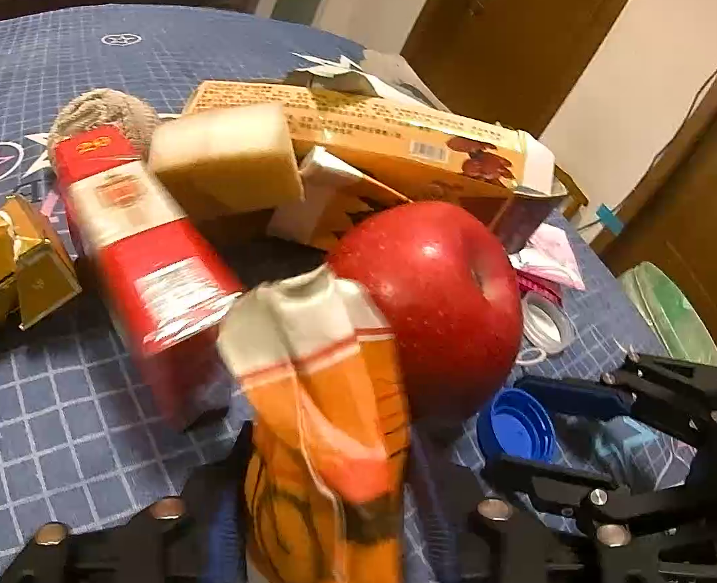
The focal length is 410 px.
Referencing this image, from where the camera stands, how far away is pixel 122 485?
0.095 m

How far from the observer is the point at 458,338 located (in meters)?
0.124

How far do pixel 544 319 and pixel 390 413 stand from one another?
0.198m

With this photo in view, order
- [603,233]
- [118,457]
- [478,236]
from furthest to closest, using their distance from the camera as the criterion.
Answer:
1. [603,233]
2. [478,236]
3. [118,457]

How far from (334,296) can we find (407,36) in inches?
84.25

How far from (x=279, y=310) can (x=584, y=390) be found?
160 mm

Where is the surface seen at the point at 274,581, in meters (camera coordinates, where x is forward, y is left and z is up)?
(0.079, 0.020, -0.070)

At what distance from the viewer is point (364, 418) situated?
82 mm

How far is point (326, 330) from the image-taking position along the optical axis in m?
0.085

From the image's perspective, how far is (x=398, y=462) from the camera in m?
0.090

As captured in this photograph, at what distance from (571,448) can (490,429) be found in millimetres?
67

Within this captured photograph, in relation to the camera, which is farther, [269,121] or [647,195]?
[647,195]

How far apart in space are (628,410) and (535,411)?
0.052m

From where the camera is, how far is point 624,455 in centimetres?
20.0

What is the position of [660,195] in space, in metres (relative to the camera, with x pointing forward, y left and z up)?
(1.230, -1.168, 0.398)

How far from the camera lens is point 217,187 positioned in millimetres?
149

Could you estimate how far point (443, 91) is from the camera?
75.41 inches

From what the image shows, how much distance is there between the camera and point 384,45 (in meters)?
1.897

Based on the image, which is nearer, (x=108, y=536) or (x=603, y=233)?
(x=108, y=536)

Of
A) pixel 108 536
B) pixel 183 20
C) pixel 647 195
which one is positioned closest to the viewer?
pixel 108 536

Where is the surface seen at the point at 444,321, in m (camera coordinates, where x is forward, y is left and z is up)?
(0.123, -0.026, -0.009)

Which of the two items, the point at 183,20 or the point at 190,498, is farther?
the point at 183,20

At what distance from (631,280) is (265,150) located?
48.5cm
